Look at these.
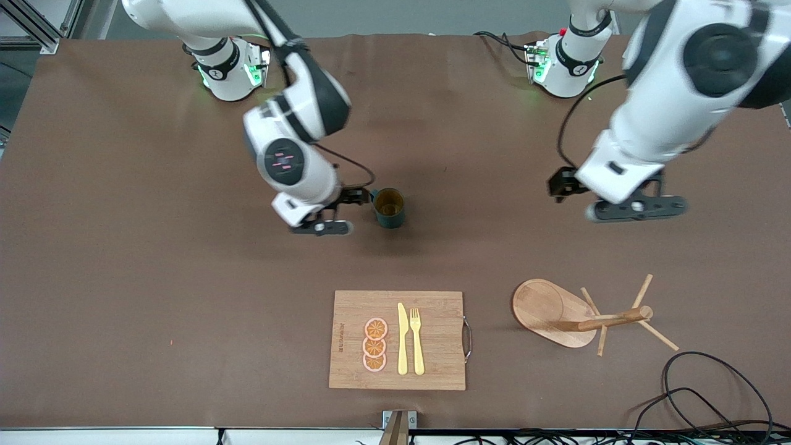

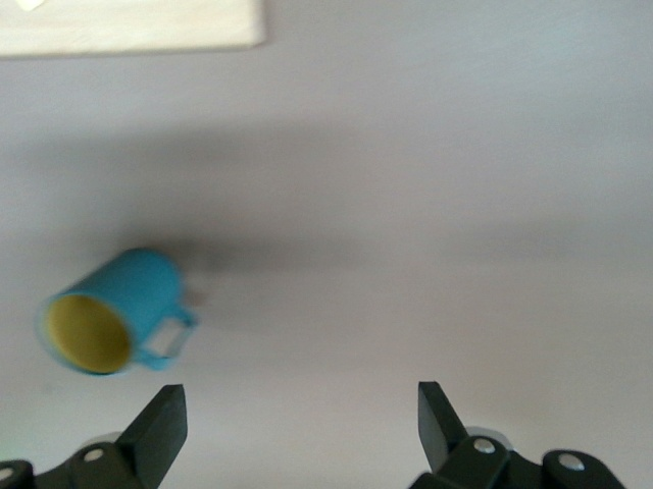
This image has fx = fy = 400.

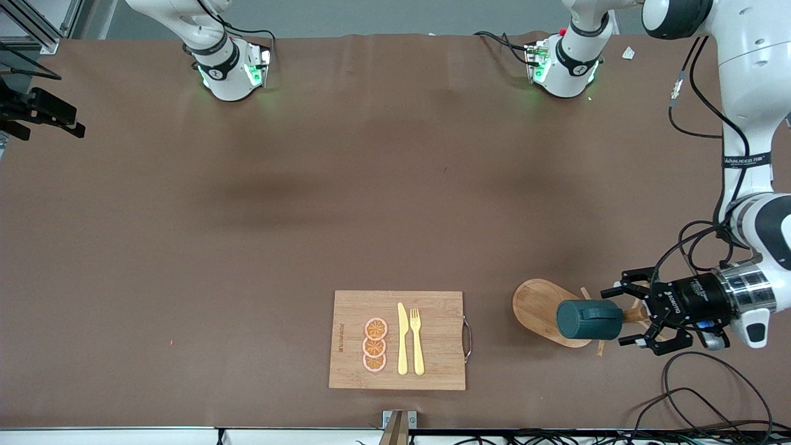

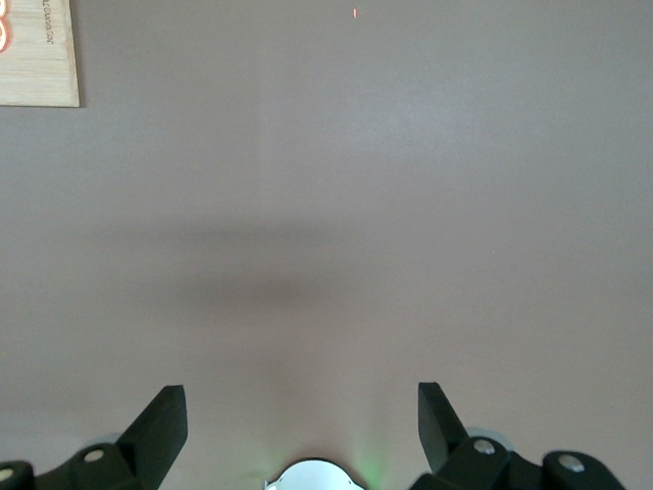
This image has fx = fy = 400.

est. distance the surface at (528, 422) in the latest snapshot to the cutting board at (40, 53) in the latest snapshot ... 97.1 centimeters
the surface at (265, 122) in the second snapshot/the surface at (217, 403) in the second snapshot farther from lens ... the surface at (217, 403) in the second snapshot
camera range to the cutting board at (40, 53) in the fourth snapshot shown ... 57.5 centimeters
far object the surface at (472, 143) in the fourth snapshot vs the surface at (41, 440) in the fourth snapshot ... the surface at (41, 440) in the fourth snapshot
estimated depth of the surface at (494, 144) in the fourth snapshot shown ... 58.6 centimeters
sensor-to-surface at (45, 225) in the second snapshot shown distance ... 37.0 centimeters
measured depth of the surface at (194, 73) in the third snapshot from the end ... 32.1 centimeters
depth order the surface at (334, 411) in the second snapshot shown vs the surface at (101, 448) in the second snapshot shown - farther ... the surface at (334, 411) in the second snapshot shown
